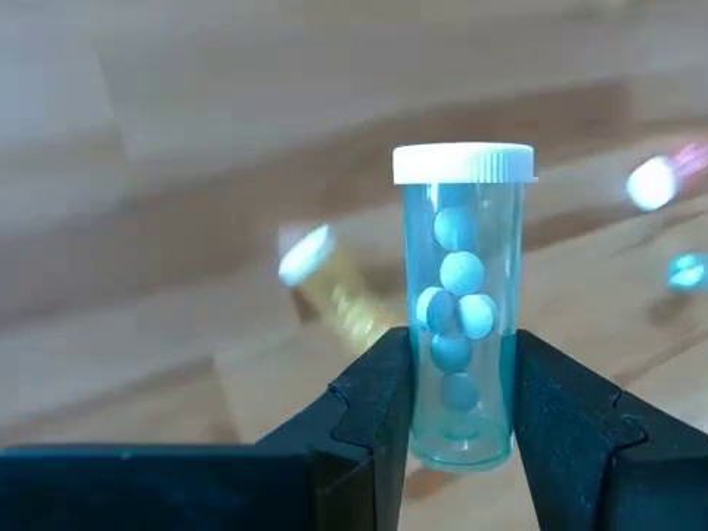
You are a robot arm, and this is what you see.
What's the biggest dimension of the white cap seen at x=457, y=162? No need to be exact. -> Looks like 1 inch.
What distance separates the white cap seen at x=457, y=162 from the camera? No need to be exact. -> Its depth is about 3 inches.
